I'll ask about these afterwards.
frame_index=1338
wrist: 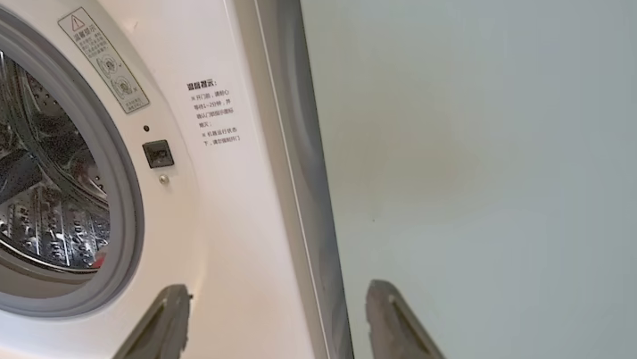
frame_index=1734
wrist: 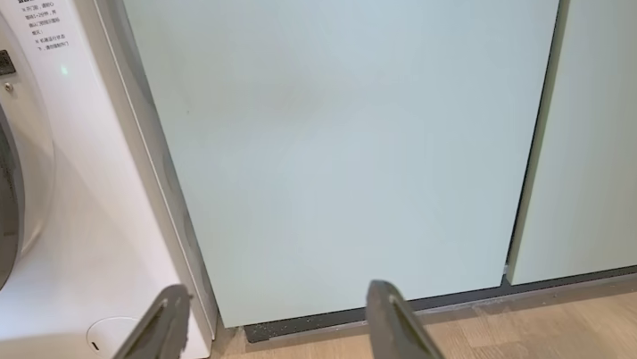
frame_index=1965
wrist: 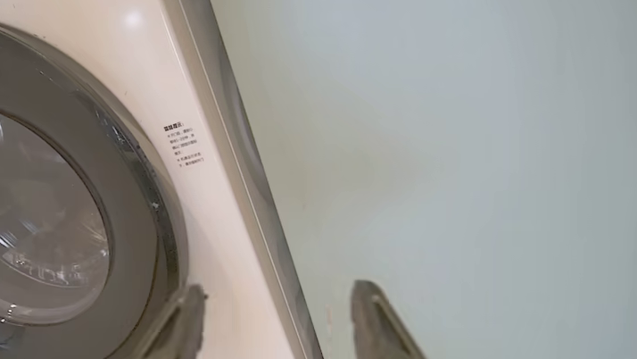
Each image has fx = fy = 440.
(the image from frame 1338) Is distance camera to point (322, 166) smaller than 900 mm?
yes
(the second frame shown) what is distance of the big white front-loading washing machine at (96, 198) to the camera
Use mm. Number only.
472
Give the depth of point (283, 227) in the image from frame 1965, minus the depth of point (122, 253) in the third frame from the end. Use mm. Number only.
102
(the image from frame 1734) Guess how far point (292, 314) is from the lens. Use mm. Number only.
620
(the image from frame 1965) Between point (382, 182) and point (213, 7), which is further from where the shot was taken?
point (382, 182)
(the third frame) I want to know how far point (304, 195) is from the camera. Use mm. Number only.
498
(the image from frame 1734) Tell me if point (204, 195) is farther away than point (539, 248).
no
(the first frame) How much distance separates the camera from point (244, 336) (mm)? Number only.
413
